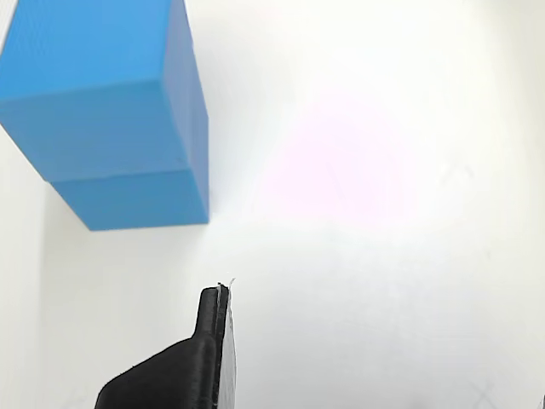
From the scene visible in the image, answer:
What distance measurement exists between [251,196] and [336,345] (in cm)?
7.0

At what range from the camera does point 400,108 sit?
0.848 ft

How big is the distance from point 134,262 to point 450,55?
17.7cm

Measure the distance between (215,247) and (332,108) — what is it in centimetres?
8.1

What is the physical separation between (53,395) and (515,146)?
0.752 feet

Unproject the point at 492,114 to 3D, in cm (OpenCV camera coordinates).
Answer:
(9.6, -4.3, 25.8)

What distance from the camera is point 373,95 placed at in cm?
26.1

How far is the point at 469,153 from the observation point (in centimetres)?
24.9

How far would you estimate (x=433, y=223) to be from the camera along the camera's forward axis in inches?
9.29

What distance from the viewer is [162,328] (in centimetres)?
21.8

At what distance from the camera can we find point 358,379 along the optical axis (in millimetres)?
210

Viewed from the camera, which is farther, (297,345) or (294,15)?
(294,15)

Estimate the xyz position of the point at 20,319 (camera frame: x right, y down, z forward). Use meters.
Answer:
(-0.113, 0.047, 0.218)

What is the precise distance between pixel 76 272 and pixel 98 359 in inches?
1.50

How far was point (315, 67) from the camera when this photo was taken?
0.27 m

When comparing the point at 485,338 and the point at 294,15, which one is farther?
the point at 294,15

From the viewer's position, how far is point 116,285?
225mm

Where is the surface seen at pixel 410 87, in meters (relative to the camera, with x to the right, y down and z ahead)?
(0.057, -0.056, 0.264)

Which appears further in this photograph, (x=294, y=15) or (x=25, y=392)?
(x=294, y=15)

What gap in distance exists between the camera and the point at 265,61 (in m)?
0.27

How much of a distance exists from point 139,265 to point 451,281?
12.5 centimetres
